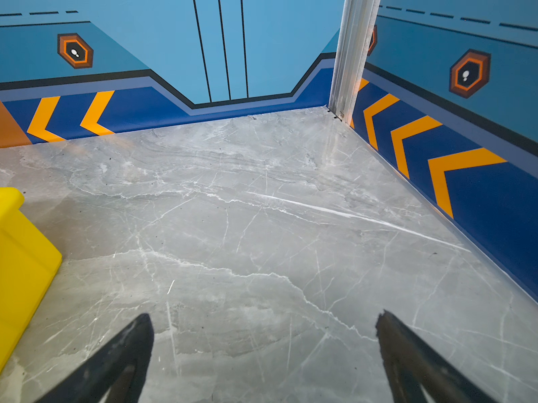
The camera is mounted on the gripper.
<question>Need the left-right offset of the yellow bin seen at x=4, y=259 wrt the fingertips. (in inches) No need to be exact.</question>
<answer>left by 7 in</answer>
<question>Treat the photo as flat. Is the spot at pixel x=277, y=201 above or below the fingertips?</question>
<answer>above</answer>
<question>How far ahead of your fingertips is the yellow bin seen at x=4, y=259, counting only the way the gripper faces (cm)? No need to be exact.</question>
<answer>approximately 6 cm</answer>
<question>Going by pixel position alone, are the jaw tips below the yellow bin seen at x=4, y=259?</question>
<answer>yes</answer>
